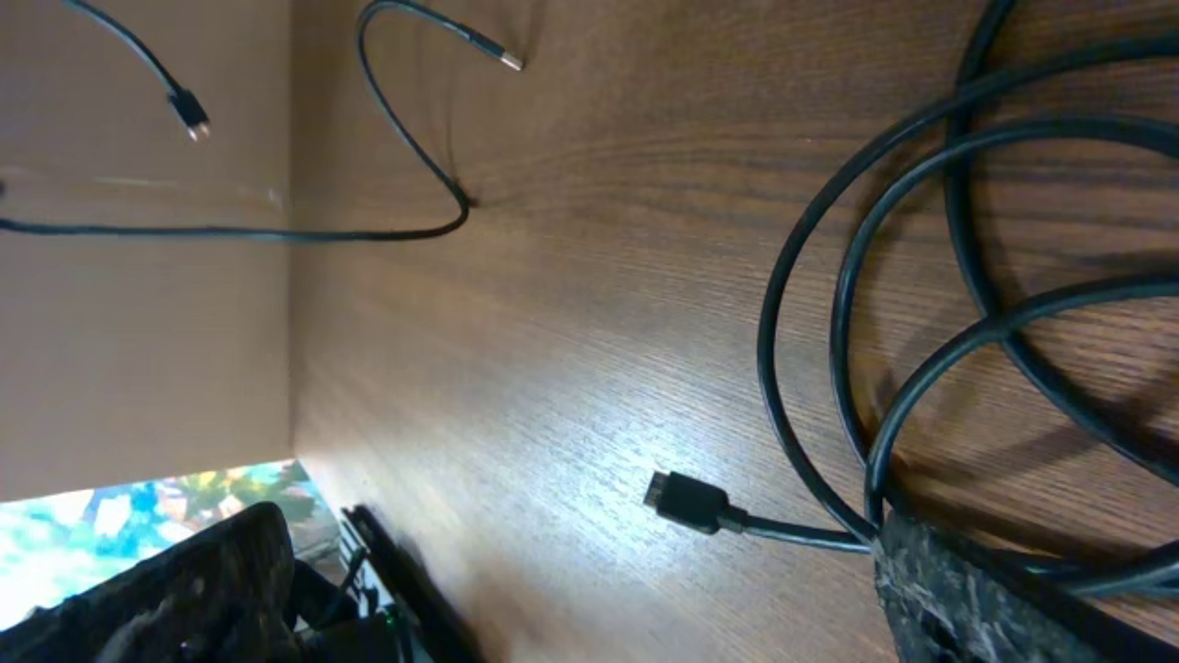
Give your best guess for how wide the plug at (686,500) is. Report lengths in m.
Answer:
0.014 m.
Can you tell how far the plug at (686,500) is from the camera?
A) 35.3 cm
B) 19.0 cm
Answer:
B
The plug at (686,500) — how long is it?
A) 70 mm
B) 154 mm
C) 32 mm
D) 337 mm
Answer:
C
